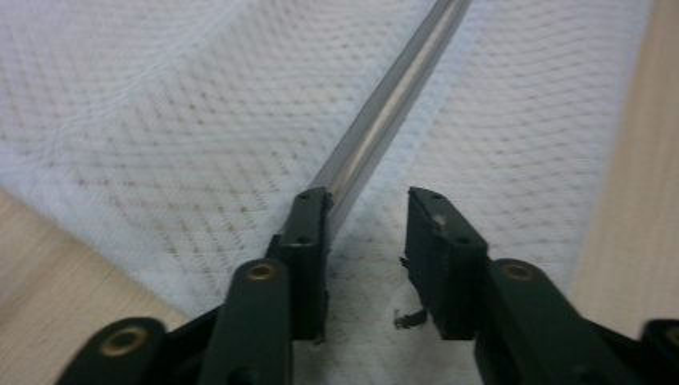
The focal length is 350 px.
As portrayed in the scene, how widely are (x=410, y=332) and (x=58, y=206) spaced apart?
121mm

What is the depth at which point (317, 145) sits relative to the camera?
118 millimetres

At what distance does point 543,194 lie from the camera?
0.13 metres

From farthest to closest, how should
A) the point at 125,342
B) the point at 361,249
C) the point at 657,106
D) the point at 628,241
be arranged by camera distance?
the point at 657,106
the point at 628,241
the point at 361,249
the point at 125,342

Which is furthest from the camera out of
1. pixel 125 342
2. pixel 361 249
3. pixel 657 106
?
pixel 657 106

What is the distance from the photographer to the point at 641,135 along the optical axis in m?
0.14

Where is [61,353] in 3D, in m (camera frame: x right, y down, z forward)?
(-0.081, 0.047, 0.101)

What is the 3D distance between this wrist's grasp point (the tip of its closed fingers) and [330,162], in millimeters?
22

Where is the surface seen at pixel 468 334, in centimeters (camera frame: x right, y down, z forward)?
(2.7, 3.0, 7.3)

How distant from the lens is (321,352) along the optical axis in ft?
0.29

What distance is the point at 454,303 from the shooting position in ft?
0.23

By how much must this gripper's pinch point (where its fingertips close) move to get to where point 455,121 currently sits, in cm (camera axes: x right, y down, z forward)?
(3.6, -3.6, 2.4)

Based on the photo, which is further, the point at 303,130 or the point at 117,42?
the point at 117,42

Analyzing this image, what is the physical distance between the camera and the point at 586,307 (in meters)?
0.11

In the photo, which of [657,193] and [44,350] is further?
[657,193]

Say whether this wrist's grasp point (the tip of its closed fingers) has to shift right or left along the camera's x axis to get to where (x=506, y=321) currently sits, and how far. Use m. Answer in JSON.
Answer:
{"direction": "right", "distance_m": 0.019}

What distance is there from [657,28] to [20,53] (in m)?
0.29

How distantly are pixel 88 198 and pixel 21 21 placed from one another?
98 mm

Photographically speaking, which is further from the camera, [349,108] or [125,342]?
[349,108]

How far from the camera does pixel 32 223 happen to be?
0.12 metres

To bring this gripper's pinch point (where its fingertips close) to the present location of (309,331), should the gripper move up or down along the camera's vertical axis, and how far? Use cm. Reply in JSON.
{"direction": "down", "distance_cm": 2.2}

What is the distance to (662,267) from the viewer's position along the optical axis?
120 millimetres

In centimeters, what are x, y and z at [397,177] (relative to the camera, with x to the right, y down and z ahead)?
(1.9, -0.5, 11.5)

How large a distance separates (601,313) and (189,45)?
18.5 centimetres

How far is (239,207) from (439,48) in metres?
0.11

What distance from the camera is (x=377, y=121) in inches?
5.01

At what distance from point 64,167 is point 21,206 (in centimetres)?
1.8
